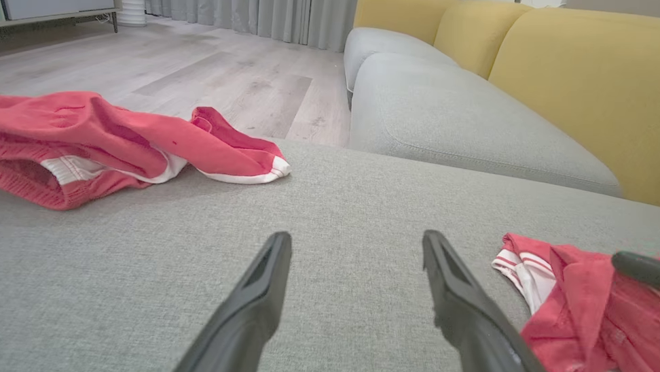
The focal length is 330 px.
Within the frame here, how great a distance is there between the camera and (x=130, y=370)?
0.546 ft

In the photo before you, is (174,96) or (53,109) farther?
(174,96)

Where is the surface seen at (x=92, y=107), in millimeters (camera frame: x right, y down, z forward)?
(-184, -61, 271)

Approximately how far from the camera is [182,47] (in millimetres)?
2523

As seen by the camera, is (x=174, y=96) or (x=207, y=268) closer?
(x=207, y=268)

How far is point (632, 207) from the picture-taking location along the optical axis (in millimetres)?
439

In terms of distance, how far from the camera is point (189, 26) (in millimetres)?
3314

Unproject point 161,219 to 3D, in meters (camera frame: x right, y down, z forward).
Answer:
(-0.130, 0.026, 0.264)

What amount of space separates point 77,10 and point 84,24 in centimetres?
60.2

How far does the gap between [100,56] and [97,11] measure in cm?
60.2

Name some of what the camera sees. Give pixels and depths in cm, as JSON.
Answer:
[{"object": "yellow-backed grey sofa", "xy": [464, 126], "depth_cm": 69.4}]

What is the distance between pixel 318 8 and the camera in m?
3.406

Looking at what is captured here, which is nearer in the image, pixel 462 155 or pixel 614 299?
pixel 614 299

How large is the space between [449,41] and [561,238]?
7.236ft

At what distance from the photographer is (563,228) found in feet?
1.081

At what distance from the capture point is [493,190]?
0.399 metres

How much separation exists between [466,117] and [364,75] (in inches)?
25.10

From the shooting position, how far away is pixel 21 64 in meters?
1.675
